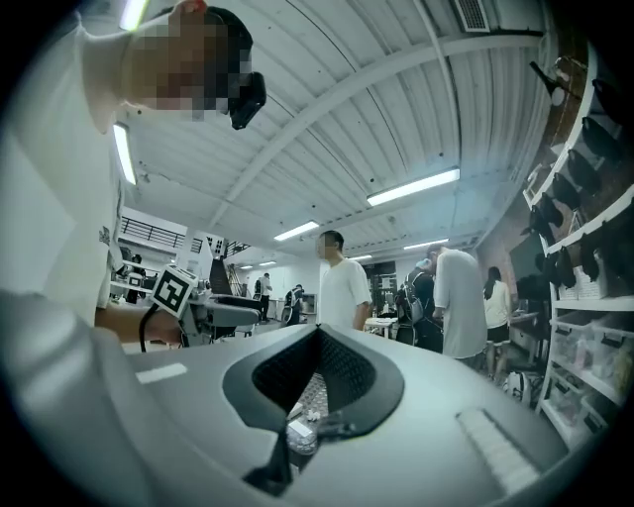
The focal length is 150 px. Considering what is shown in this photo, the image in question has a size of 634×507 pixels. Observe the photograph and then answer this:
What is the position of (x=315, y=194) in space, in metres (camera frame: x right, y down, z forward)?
(-0.053, -0.943, 2.414)

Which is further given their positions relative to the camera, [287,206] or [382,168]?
[287,206]

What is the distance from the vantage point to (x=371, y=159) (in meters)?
1.639

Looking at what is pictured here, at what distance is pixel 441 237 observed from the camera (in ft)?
11.109

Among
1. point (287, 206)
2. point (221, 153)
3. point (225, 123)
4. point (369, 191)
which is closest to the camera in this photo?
point (225, 123)

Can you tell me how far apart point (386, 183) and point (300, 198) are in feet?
4.673

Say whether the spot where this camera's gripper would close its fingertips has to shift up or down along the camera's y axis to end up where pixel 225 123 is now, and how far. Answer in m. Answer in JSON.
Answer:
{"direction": "up", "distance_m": 1.385}

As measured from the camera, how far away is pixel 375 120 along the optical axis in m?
1.139

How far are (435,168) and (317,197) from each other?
184.6 cm

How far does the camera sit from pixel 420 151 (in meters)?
1.377

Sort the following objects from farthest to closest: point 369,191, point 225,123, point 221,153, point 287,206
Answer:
1. point 287,206
2. point 369,191
3. point 221,153
4. point 225,123

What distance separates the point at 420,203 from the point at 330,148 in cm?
178.4

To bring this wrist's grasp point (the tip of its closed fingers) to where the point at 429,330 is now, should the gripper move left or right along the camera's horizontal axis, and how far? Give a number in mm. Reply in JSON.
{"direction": "right", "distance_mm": 1049}

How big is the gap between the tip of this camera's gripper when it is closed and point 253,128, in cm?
188.1

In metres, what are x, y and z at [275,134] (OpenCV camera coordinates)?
(-0.457, -1.250, 1.336)

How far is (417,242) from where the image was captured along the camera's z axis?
380.0 centimetres

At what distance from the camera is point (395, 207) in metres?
2.443

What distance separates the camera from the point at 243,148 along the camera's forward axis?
58.04 inches

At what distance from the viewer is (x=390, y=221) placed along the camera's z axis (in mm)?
3116

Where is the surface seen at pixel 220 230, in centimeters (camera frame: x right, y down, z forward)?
(-251.1, -53.3, 342.7)

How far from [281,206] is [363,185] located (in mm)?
1532

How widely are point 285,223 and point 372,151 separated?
246.4cm

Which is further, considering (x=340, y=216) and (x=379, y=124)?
(x=340, y=216)

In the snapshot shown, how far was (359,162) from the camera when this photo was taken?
1.713m

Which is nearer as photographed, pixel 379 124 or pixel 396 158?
pixel 379 124

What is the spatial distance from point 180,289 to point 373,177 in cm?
229.7

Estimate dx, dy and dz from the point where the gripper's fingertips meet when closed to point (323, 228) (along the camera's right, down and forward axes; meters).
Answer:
(0.118, -0.587, 3.370)
